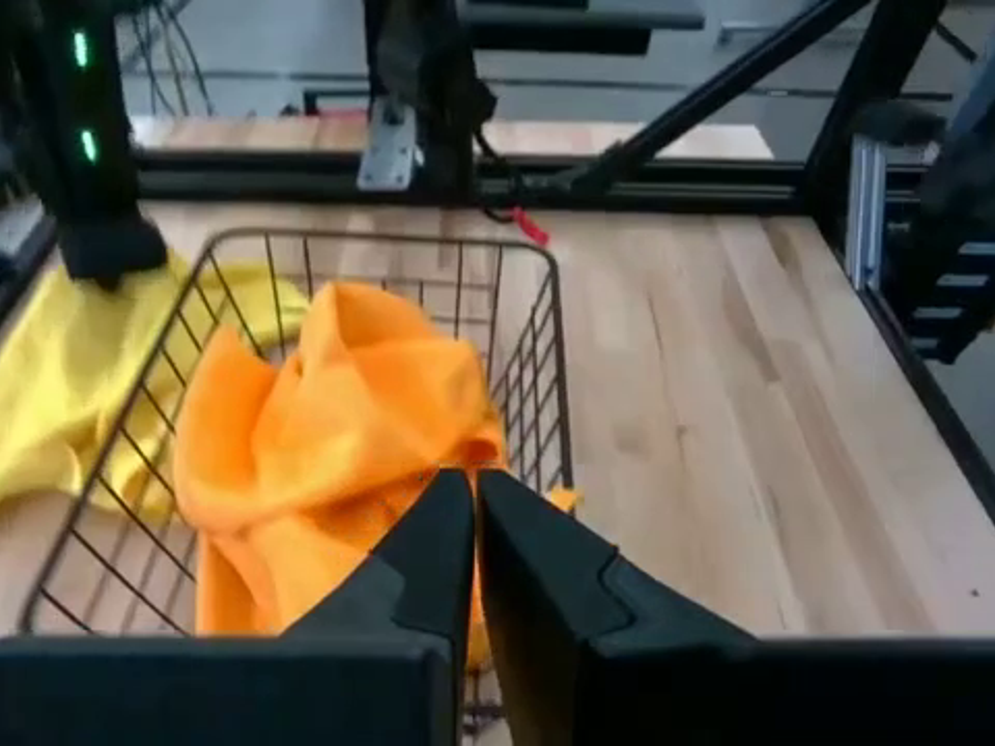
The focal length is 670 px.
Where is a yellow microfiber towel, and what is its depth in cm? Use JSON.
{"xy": [25, 436], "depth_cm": 45.3}
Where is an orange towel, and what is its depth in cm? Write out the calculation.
Position in the image: (316, 438)
Edges: (193, 525), (442, 335)
Span in pixels = √((442 - 193)² + (525 - 335)²) = 313 px
Physical span ≈ 17.7 cm
Distance = focal length × physical span / span in pixels = 670 × 17.7 / 313 = 37.9 cm
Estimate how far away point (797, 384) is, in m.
0.50
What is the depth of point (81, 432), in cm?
43.9
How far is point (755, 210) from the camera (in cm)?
64.5
